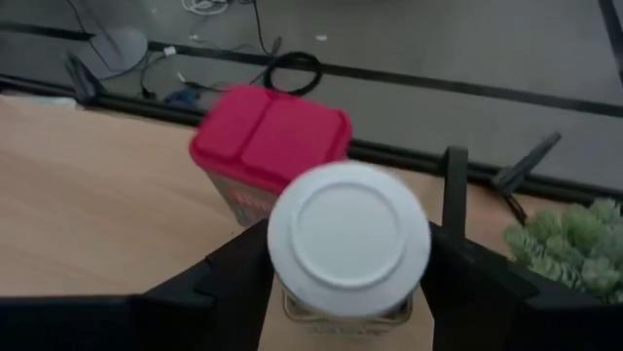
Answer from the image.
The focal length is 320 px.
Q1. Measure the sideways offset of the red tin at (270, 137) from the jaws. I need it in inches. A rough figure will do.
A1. left 1in

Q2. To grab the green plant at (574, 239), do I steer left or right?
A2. right

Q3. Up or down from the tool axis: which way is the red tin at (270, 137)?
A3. up

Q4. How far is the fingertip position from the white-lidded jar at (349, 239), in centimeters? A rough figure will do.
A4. about 3cm

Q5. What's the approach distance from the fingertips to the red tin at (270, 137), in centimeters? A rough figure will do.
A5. about 4cm

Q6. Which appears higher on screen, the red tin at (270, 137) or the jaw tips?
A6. the red tin at (270, 137)

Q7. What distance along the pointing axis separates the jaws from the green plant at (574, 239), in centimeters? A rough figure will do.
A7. about 10cm

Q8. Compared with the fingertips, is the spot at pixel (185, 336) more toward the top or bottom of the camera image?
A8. bottom

